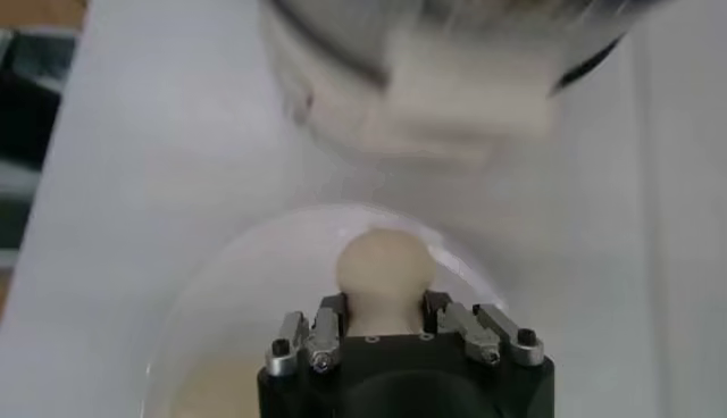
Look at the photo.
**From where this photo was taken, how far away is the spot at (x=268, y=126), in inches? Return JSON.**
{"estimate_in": 14.1}

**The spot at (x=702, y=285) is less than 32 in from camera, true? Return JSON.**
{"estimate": true}

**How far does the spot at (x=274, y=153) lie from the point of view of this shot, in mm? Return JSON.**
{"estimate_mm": 355}

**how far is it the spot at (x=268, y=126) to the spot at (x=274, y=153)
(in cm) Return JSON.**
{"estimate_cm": 2.8}

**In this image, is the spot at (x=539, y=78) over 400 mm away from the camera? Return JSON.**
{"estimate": false}

